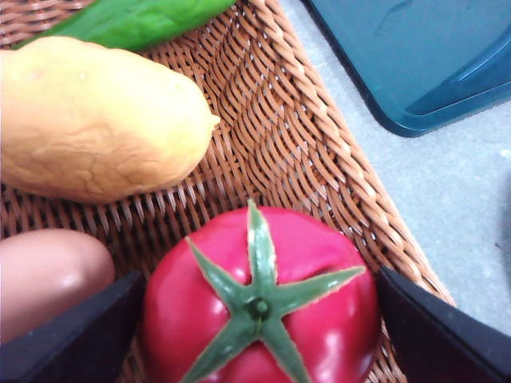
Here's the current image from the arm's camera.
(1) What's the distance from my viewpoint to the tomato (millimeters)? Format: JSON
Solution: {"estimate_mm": 104}
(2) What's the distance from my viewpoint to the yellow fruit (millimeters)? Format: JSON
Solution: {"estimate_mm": 130}
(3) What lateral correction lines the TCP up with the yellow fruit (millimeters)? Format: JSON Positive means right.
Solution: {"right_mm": -60}
